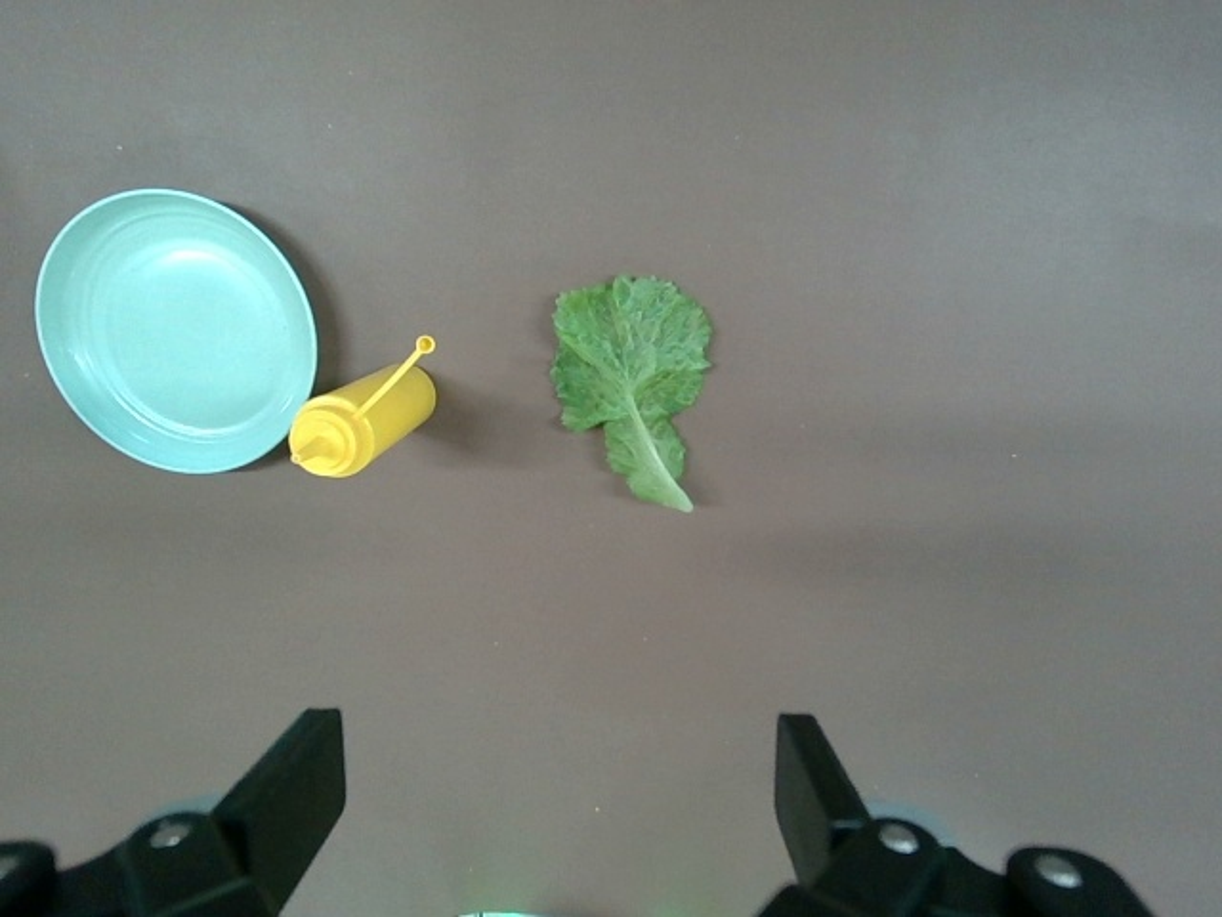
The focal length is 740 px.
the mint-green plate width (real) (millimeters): 199
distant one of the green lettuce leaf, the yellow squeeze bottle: green lettuce leaf
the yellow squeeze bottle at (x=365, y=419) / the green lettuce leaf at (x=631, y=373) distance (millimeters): 188
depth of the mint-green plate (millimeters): 533
